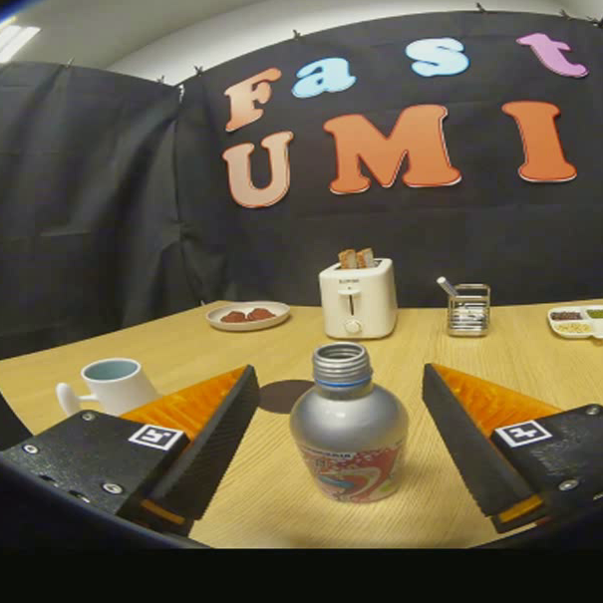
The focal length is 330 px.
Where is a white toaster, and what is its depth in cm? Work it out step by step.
Location: (359, 292)
Edges: (322, 304), (394, 296)
Size in the image = √((394 − 322)² + (304 − 296)²) = 72 px
Actual size ≈ 13.4 cm
Depth = focal length × actual size / size in the image = 330 × 13.4 / 72 = 61.4 cm
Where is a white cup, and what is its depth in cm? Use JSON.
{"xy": [116, 382], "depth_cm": 25.1}
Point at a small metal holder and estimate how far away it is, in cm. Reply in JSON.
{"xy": [469, 300], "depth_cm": 57.7}
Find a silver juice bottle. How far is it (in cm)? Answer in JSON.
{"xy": [350, 417], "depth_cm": 15.2}
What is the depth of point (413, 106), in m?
0.82
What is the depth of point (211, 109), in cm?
107.6
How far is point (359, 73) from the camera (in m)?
0.86
